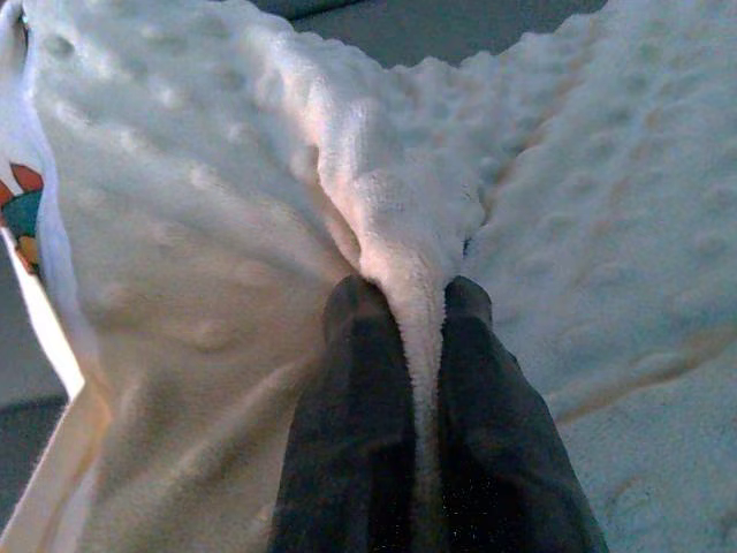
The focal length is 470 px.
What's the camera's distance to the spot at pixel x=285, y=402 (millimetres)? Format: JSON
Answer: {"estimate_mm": 86}
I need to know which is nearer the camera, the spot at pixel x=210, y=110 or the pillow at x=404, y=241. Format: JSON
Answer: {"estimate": "pillow at x=404, y=241"}
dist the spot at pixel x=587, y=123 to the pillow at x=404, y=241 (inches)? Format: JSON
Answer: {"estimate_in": 3.4}
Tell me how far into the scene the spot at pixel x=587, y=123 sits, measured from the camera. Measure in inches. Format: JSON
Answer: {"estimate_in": 5.3}
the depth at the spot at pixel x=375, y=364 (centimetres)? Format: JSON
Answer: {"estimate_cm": 6.4}
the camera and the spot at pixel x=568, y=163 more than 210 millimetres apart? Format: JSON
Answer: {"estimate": false}
